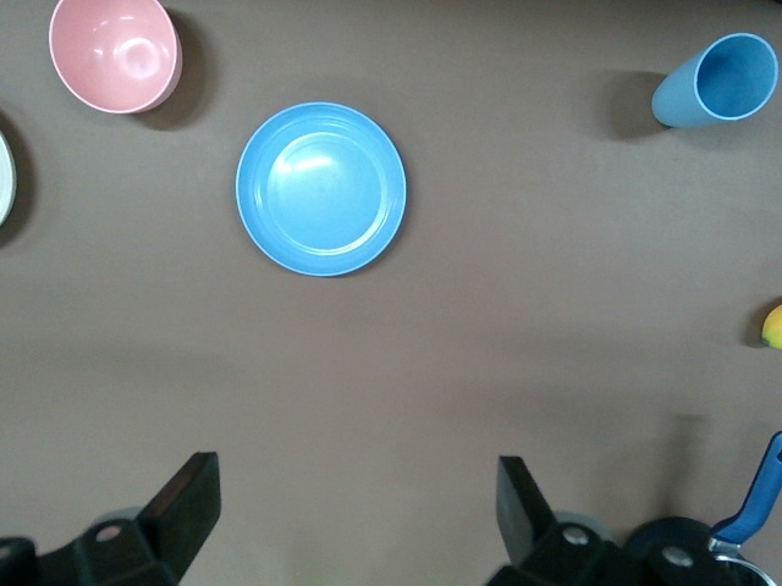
**Question:** On a centred gripper, which side is a bumper pad against the pink bowl located at x=115, y=49 least needed, left or right?
Options: left | right
**Answer:** right

**Question:** If the left half of the photo were blacked out, could you still see the blue cup located at x=726, y=82?
Options: yes | no
**Answer:** yes

**Question:** Which way should the camera pan to bring the pink bowl located at x=115, y=49 to the middle of the frame: right or left?
Options: right | left
**Answer:** left

